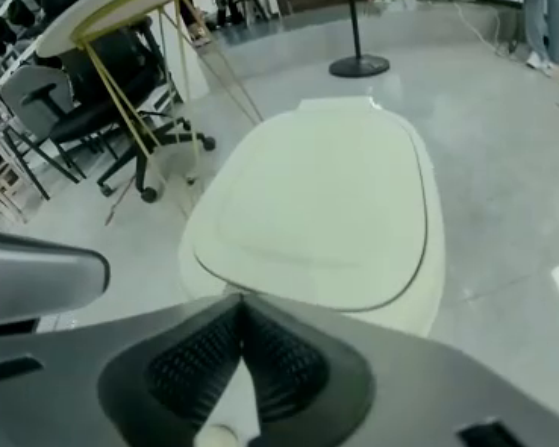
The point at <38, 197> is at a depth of 1.29 m.
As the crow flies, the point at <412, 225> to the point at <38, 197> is 2.39 m.
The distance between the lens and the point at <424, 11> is 1.24 m.
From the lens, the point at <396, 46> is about 1.48 m away.
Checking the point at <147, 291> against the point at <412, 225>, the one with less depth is the point at <412, 225>.
